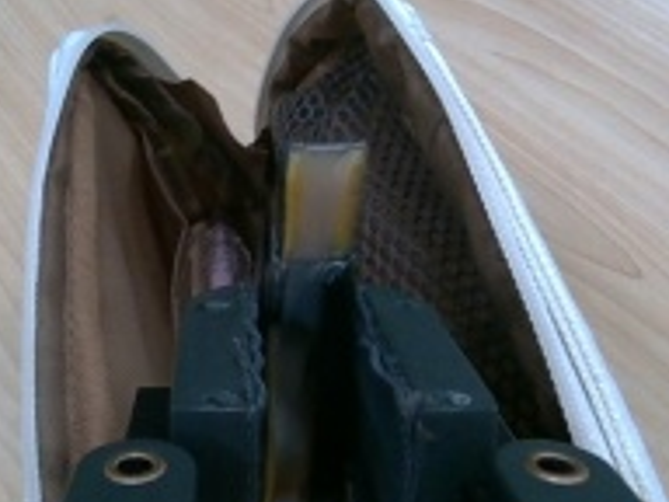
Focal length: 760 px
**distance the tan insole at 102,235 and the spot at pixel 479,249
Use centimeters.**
7.4cm

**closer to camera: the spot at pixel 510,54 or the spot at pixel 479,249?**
the spot at pixel 479,249

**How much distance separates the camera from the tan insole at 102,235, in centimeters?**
15.1cm

